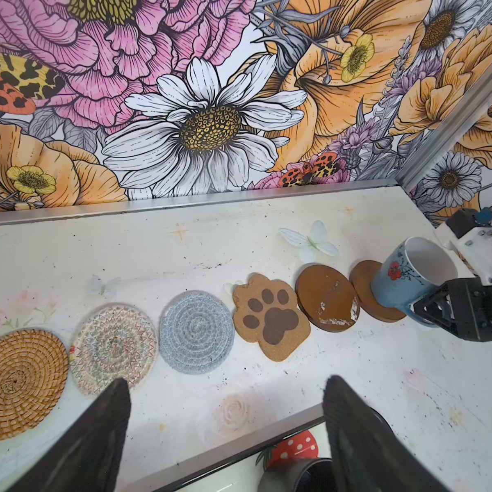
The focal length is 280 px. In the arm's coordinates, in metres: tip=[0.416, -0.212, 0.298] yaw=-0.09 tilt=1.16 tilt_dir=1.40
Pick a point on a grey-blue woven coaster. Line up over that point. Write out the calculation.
Grey-blue woven coaster: pixel (196, 325)
Spot straight below the gripper: (176, 456)
Error right in the image ≈ 0.012 m
Error up in the image ≈ 0.138 m
Image right, in the arm's axes = (cos(yaw), sin(yaw)) = (cos(-0.09), sin(-0.09)) = (0.996, -0.090)
Image up, in the arm's axes = (-sin(yaw), cos(yaw)) = (0.090, 0.996)
Move = error right × image right + error up × image up = 0.012 × (0.996, -0.090) + 0.138 × (0.090, 0.996) = (0.024, 0.136) m
Goal = tip + move = (0.416, -0.212) + (0.024, 0.136) = (0.440, -0.076) m
Length of the move = √(0.024² + 0.136²) = 0.138 m
Lined up already (within 0.02 m)? 0.138 ≥ 0.02, so no
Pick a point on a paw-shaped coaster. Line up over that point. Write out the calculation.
Paw-shaped coaster: pixel (269, 322)
Spot straight below the gripper: (176, 456)
Error right in the image ≈ 0.121 m
Error up in the image ≈ 0.150 m
Image right, in the arm's axes = (cos(yaw), sin(yaw)) = (cos(-0.09), sin(-0.09)) = (0.996, -0.090)
Image up, in the arm's axes = (-sin(yaw), cos(yaw)) = (0.090, 0.996)
Move = error right × image right + error up × image up = 0.121 × (0.996, -0.090) + 0.150 × (0.090, 0.996) = (0.134, 0.139) m
Goal = tip + move = (0.416, -0.212) + (0.134, 0.139) = (0.550, -0.073) m
Length of the move = √(0.134² + 0.139²) = 0.193 m
Lined up already (within 0.02 m)? 0.193 ≥ 0.02, so no
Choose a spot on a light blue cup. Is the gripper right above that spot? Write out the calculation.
Light blue cup: pixel (404, 269)
Spot straight below the gripper: (176, 456)
Error right in the image ≈ 0.298 m
Error up in the image ≈ 0.199 m
Image right, in the arm's axes = (cos(yaw), sin(yaw)) = (cos(-0.09), sin(-0.09)) = (0.996, -0.090)
Image up, in the arm's axes = (-sin(yaw), cos(yaw)) = (0.090, 0.996)
Move = error right × image right + error up × image up = 0.298 × (0.996, -0.090) + 0.199 × (0.090, 0.996) = (0.315, 0.171) m
Goal = tip + move = (0.416, -0.212) + (0.315, 0.171) = (0.731, -0.041) m
Length of the move = √(0.315² + 0.171²) = 0.358 m
Lined up (within 0.02 m)? 0.358 ≥ 0.02, so no
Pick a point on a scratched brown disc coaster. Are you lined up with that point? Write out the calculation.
Scratched brown disc coaster: pixel (324, 289)
Spot straight below the gripper: (176, 456)
Error right in the image ≈ 0.222 m
Error up in the image ≈ 0.209 m
Image right, in the arm's axes = (cos(yaw), sin(yaw)) = (cos(-0.09), sin(-0.09)) = (0.996, -0.090)
Image up, in the arm's axes = (-sin(yaw), cos(yaw)) = (0.090, 0.996)
Move = error right × image right + error up × image up = 0.222 × (0.996, -0.090) + 0.209 × (0.090, 0.996) = (0.240, 0.188) m
Goal = tip + move = (0.416, -0.212) + (0.240, 0.188) = (0.656, -0.024) m
Length of the move = √(0.240² + 0.188²) = 0.305 m
Lined up (within 0.02 m)? 0.305 ≥ 0.02, so no
